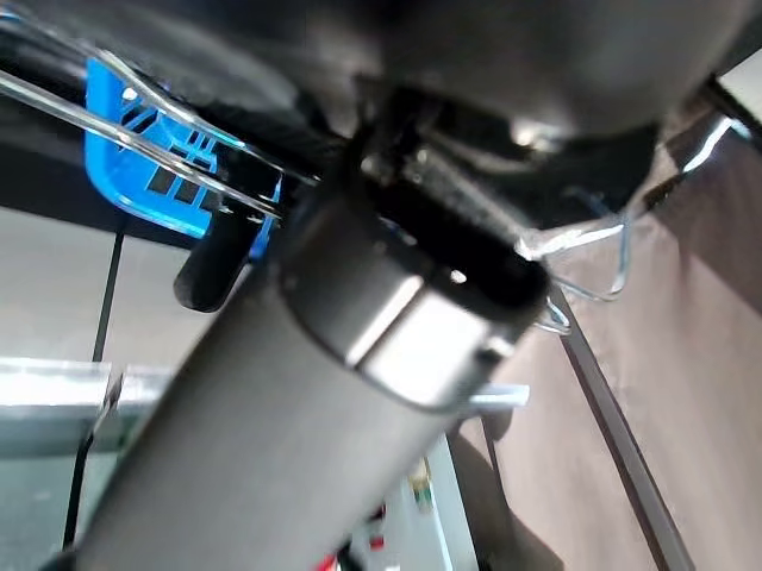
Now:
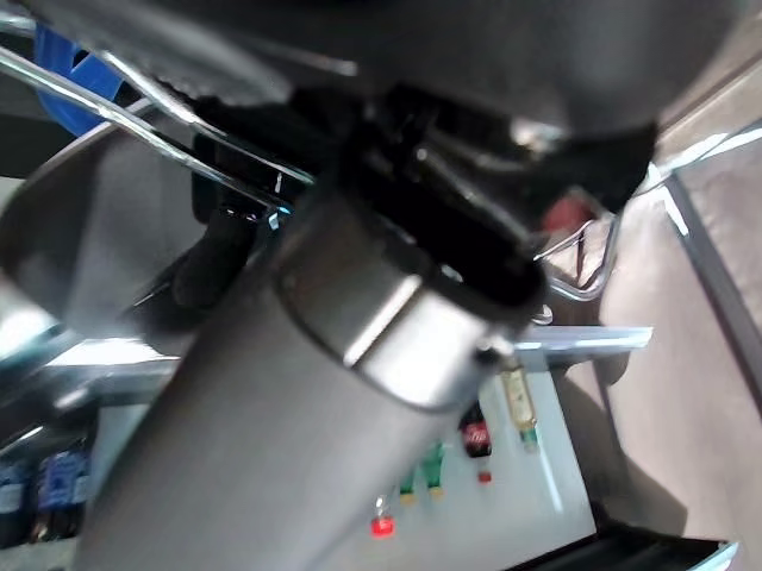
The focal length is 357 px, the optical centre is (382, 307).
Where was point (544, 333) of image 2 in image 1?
hidden
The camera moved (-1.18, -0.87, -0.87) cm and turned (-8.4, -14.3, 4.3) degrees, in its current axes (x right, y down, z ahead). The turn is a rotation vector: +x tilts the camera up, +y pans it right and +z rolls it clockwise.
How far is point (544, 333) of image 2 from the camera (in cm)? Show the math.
Same point in image 1: hidden, so can't triangulate
Depth ≈ 62.9 cm
